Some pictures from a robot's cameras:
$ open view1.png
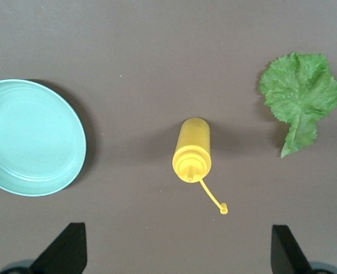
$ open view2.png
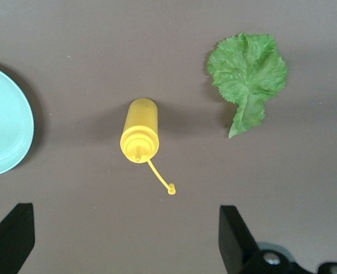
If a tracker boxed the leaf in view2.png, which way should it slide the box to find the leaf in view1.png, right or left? right
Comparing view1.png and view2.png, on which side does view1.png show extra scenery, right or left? left
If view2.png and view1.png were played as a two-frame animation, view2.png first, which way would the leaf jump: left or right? right
